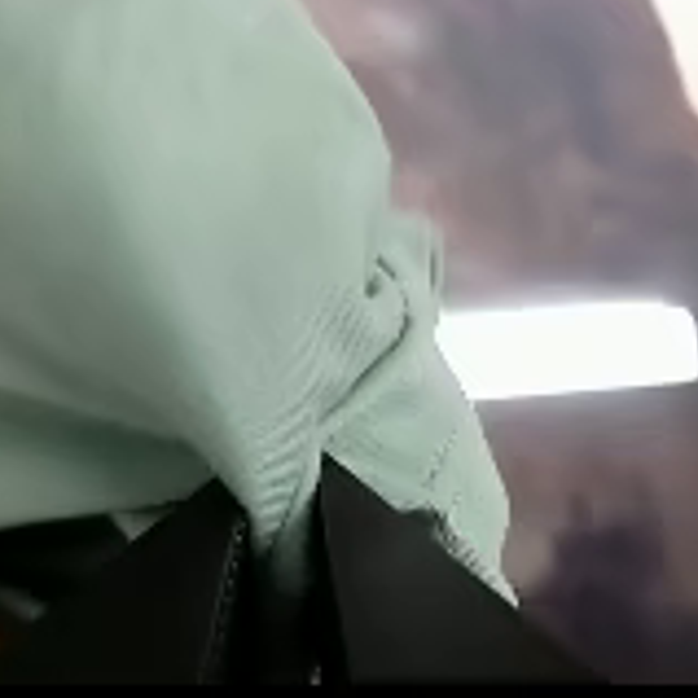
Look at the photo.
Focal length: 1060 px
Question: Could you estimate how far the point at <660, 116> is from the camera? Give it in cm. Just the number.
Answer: 32.3

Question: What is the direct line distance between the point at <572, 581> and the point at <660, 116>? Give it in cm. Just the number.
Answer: 14.1

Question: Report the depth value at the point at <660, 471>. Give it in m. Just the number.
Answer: 0.305

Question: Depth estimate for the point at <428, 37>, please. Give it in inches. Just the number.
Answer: 12.1

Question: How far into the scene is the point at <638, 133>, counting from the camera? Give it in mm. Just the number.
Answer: 320

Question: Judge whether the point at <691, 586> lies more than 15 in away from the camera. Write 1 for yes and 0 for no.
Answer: 0

